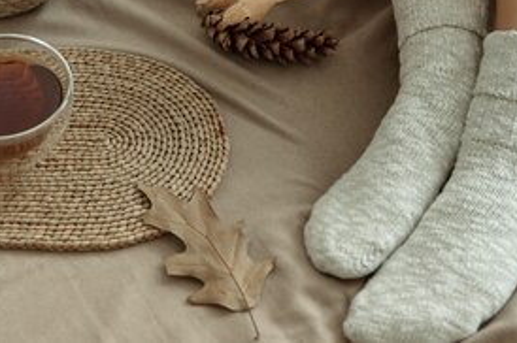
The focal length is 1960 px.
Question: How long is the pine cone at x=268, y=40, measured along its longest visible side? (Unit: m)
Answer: About 0.11 metres

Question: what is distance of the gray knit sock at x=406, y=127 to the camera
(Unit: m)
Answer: About 1.48 metres

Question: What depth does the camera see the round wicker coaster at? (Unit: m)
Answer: About 1.48 metres

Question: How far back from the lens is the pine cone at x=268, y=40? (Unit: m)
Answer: About 1.57 metres

